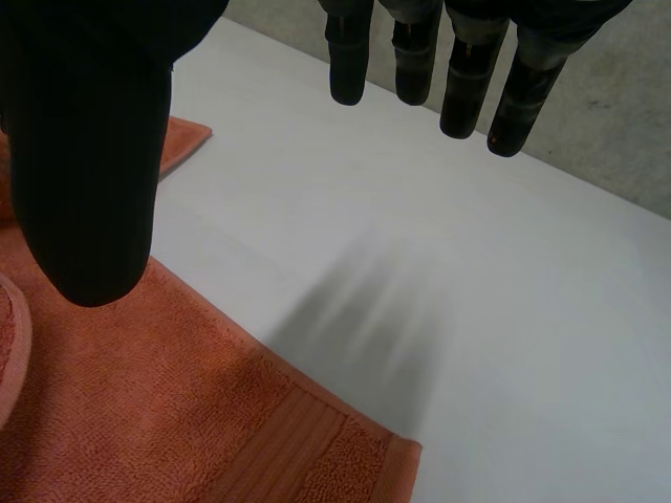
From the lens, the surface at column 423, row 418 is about 0.26 meters away.
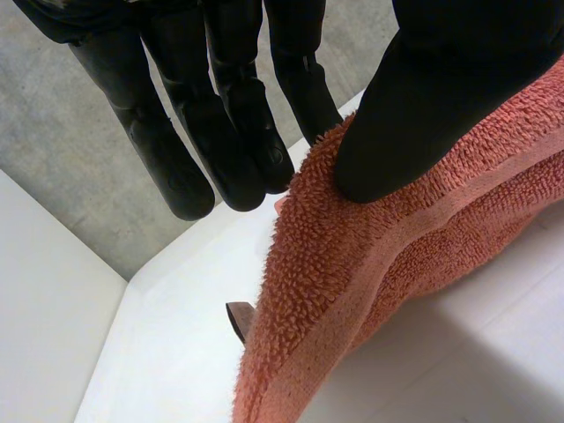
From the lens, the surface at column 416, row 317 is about 0.18 meters away.
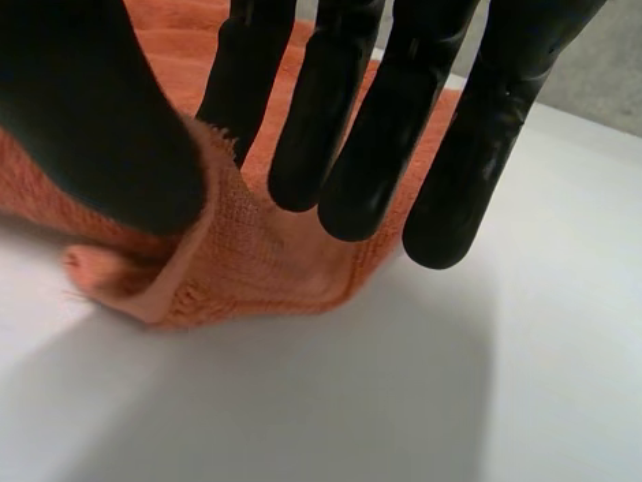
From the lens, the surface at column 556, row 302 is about 0.24 meters away.
